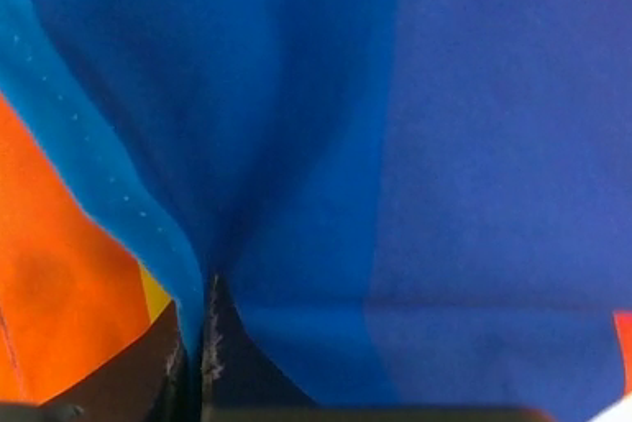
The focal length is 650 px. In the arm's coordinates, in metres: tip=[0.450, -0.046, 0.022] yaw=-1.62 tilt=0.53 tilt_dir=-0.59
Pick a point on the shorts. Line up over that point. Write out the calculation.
Shorts: pixel (394, 114)
Spot straight below the gripper: (199, 281)
Error right in the image ≈ 0.046 m
Error up in the image ≈ 0.038 m
Image right, in the arm's axes = (cos(yaw), sin(yaw)) = (cos(-1.62), sin(-1.62)) = (-0.049, -0.999)
Image up, in the arm's axes = (-sin(yaw), cos(yaw)) = (0.999, -0.049)
Move = error right × image right + error up × image up = 0.046 × (-0.049, -0.999) + 0.038 × (0.999, -0.049) = (0.036, -0.048) m
New position = tip + move = (0.450, -0.046) + (0.036, -0.048) = (0.486, -0.094) m
Length of the move = √(0.036² + (-0.048)²) = 0.060 m
Lined up to begin with (within 0.02 m)? 0.060 ≥ 0.02, so no
